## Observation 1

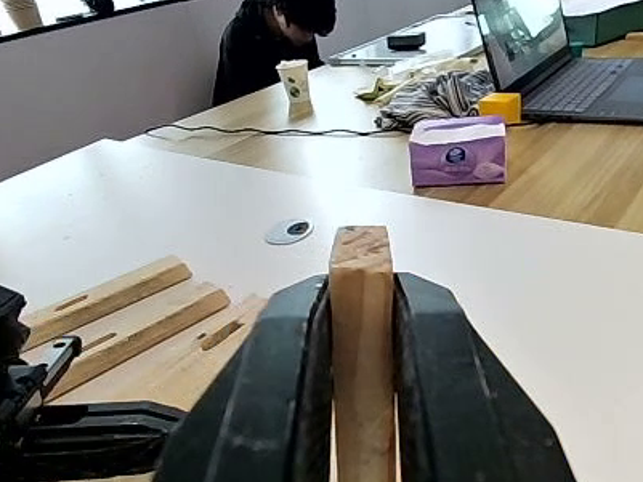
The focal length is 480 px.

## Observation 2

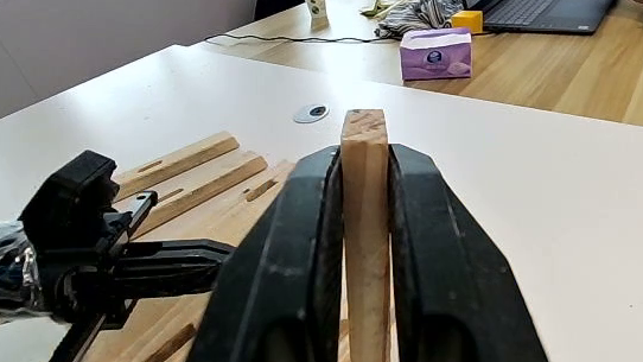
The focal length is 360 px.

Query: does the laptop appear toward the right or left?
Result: right
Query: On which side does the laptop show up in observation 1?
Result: right
